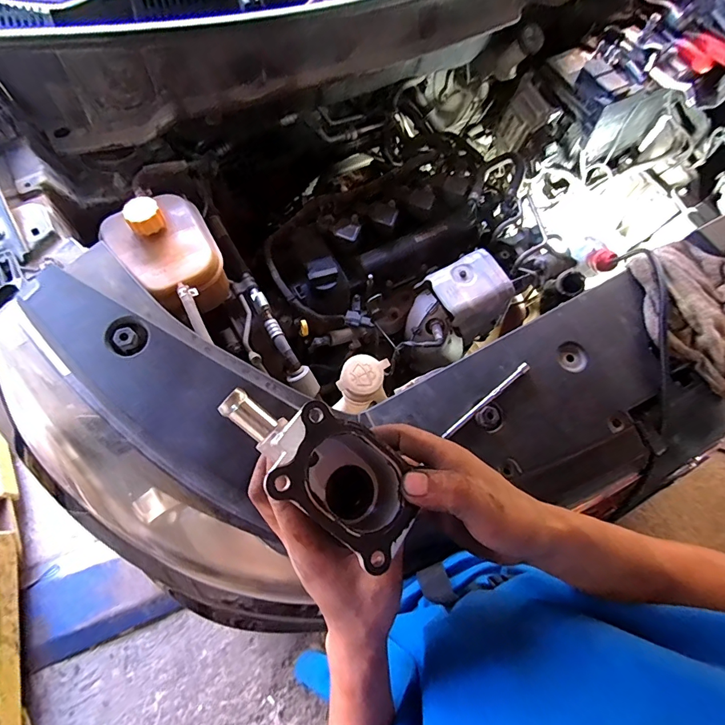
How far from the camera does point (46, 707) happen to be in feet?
3.910

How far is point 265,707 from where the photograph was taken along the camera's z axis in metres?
1.199

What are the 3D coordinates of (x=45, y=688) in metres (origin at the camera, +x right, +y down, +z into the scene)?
(-0.924, 0.951, 1.204)

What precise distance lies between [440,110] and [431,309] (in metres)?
0.678

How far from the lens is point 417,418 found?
1.719 ft

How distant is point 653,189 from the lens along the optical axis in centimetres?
105.1

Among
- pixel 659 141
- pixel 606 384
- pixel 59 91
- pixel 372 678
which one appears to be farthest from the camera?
pixel 659 141

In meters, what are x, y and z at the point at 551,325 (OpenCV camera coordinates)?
(0.267, -0.052, 0.582)

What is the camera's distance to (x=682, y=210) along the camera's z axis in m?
0.983

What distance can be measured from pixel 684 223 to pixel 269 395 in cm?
104.7

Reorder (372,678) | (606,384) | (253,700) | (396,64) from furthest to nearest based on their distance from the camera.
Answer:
1. (253,700)
2. (396,64)
3. (606,384)
4. (372,678)

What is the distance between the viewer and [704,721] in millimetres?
202

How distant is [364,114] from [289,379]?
71.3 cm

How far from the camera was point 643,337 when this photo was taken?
58.8 cm

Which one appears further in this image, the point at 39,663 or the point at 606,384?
the point at 39,663

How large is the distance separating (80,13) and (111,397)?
564 mm

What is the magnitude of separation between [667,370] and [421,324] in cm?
40.6

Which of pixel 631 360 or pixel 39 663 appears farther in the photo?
pixel 39 663

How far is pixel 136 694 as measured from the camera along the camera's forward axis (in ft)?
3.978

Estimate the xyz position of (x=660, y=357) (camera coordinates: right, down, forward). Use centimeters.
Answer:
(41.6, -0.7, 57.8)

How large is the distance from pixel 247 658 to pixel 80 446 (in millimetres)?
1094

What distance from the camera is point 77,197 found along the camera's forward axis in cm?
63.9

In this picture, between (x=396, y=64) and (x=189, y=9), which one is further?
(x=396, y=64)
